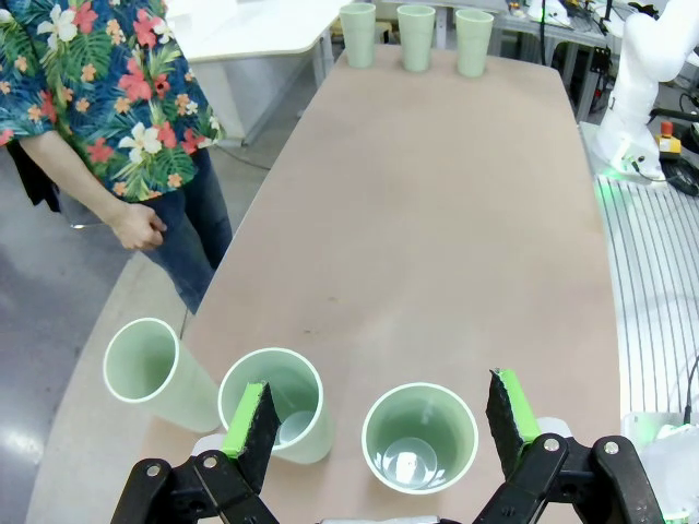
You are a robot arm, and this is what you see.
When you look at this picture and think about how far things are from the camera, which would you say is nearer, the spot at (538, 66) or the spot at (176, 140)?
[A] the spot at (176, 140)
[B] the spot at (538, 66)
[A]
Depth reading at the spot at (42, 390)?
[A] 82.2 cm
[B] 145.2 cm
[B]
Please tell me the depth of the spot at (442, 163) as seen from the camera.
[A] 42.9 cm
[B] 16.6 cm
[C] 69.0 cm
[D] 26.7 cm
[C]
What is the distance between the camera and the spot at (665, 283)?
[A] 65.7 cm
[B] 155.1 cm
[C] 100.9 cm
[A]
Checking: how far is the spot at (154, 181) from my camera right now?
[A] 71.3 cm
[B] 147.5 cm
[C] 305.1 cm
[A]
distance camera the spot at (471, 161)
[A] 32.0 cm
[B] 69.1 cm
[B]
